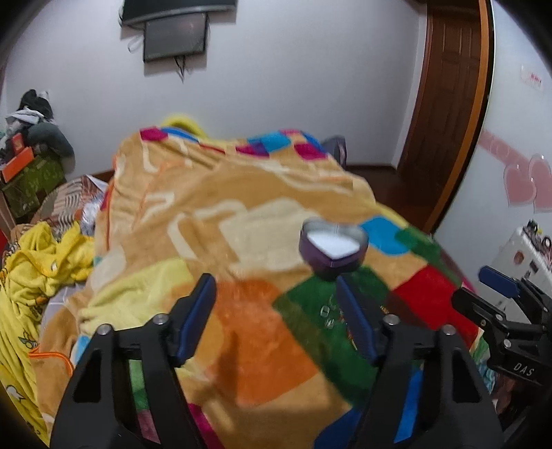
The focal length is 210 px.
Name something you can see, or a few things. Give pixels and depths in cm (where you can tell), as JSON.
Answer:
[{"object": "white wardrobe", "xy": [517, 113]}, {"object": "bed", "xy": [214, 193], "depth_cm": 38.1}, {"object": "wooden door", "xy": [445, 93]}]

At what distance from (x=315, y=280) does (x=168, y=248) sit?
21.0 centimetres

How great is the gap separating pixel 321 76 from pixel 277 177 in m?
1.315

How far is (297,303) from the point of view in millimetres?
232

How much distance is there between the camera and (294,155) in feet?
2.462

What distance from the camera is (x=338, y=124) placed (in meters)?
1.570

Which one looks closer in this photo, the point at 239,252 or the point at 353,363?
the point at 353,363

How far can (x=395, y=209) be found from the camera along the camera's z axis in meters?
1.525

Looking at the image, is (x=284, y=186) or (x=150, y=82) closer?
(x=284, y=186)

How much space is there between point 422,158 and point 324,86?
1157 millimetres

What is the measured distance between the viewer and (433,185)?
1.549 metres

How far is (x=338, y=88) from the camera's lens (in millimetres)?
1358

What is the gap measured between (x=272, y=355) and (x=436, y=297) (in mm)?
240

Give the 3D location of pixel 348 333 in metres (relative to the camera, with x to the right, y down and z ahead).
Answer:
(0.078, 0.120, 0.198)

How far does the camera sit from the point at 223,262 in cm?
27.8

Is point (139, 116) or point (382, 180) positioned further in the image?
point (382, 180)

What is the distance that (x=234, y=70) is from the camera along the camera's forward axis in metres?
1.093

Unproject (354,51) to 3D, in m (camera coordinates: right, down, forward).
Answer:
(0.604, -1.325, 1.159)
